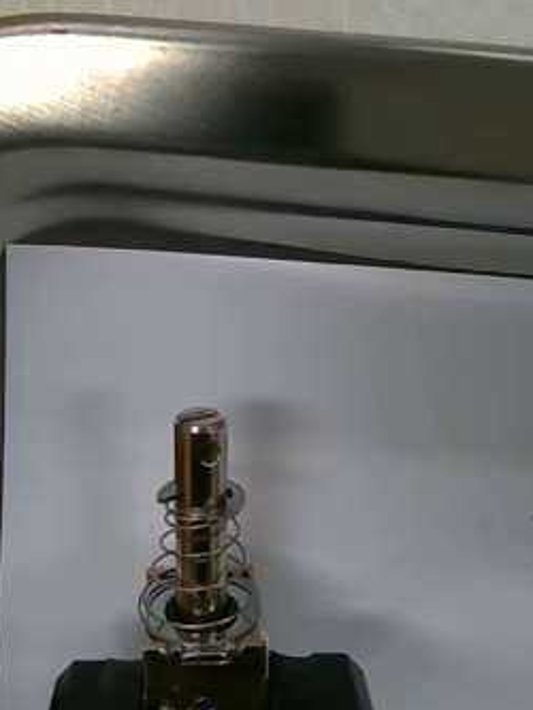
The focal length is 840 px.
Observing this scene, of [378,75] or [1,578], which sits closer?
[378,75]

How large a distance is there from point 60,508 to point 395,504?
0.04 metres

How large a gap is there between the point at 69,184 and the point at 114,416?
3.4cm

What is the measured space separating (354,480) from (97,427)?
0.113 ft

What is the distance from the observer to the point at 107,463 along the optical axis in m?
0.11

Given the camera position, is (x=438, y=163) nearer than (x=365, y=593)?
Yes

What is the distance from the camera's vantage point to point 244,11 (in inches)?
3.94

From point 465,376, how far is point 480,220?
26 mm

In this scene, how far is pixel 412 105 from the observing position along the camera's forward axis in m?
0.07

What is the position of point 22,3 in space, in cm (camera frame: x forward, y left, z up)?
(9.8, 3.0, 4.3)

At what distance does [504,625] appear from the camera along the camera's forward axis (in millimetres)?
119

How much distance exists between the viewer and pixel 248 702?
0.319 feet

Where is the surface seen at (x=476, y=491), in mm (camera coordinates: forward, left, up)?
(115, -28, -18)

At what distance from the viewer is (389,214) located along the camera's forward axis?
9.1 cm

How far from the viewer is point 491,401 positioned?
0.367 feet

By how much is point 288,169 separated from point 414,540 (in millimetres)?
60

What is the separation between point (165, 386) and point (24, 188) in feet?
0.11

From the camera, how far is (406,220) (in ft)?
0.31

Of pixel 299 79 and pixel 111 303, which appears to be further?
pixel 111 303

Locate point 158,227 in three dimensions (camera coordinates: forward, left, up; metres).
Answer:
(0.101, 0.013, 0.016)

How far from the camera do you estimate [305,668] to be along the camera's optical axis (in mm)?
99
